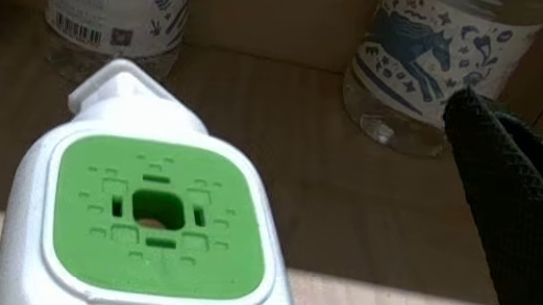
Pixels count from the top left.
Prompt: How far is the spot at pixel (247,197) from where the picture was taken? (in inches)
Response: 4.4 in

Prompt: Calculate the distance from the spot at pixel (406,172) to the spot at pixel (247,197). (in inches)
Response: 9.4 in

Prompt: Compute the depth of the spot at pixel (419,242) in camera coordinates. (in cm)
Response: 30.4 cm

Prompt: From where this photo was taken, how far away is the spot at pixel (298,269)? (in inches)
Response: 10.6 in

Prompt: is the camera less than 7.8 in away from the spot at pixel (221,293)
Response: yes

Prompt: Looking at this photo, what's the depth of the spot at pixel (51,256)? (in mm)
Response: 91 mm

